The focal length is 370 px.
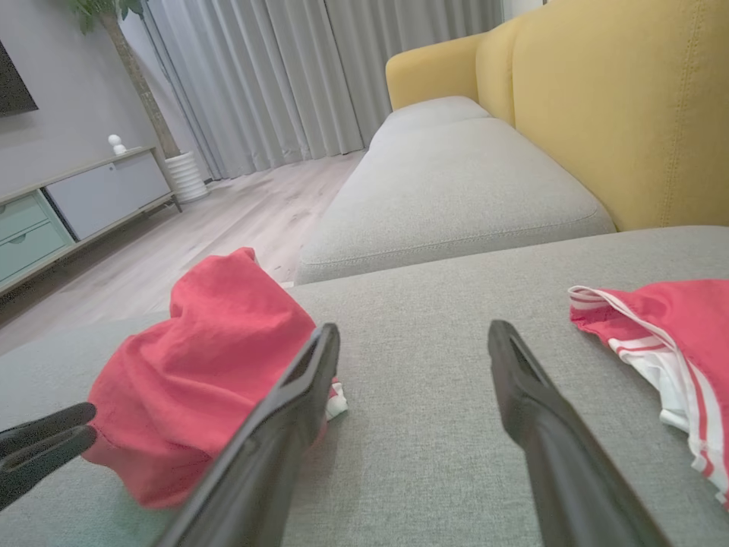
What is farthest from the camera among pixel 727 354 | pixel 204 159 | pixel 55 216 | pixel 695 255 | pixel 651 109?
pixel 204 159

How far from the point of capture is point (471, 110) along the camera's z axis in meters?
1.743

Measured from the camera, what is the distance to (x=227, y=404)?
210 mm

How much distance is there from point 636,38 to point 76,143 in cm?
318.2

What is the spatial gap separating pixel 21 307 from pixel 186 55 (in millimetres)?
2657

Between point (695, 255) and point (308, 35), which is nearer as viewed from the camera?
point (695, 255)

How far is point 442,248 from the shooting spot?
602 millimetres

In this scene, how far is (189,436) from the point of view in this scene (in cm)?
19.8

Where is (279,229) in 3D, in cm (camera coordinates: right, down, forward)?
(-43.8, -22.5, 205.0)

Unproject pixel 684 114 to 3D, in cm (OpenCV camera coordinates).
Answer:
(40.4, -20.4, 43.5)

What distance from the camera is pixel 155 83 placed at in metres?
3.534

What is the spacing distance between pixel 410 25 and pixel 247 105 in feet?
5.376

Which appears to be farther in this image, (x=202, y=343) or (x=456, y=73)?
(x=456, y=73)

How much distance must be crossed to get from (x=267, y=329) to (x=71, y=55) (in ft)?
11.366

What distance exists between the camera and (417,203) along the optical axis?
0.702 meters

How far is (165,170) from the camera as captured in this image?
3.013 m

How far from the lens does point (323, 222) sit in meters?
0.788

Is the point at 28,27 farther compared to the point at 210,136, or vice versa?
the point at 210,136

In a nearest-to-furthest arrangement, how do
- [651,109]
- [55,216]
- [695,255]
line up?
[695,255], [651,109], [55,216]

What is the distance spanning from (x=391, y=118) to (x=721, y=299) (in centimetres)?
225.1

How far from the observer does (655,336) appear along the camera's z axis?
222 mm

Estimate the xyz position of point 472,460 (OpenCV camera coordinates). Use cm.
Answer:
(6.3, 10.9, 20.5)

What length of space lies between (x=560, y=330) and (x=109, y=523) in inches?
13.49
